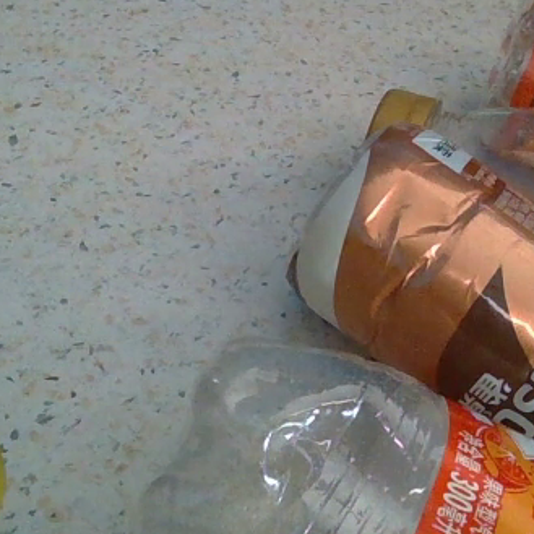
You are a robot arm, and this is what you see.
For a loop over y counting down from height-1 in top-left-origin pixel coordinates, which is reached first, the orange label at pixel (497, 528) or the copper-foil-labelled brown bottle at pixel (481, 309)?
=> the orange label
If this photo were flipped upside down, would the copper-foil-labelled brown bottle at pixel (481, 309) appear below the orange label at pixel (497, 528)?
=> yes
